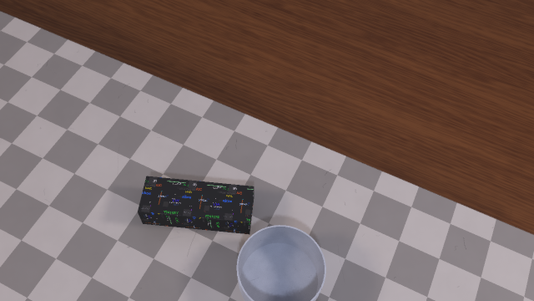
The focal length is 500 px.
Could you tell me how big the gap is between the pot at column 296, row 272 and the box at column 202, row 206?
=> about 2.0 centimeters
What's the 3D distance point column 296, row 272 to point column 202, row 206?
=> about 15.0 centimeters
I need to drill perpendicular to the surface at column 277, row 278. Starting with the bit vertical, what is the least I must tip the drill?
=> about 0 deg
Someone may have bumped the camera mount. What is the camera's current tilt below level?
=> about 58 deg
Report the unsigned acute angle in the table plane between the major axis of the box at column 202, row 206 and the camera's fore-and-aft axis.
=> about 88 deg
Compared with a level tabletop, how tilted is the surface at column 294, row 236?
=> about 89 deg
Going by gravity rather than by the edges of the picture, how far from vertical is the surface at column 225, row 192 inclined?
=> about 90 deg
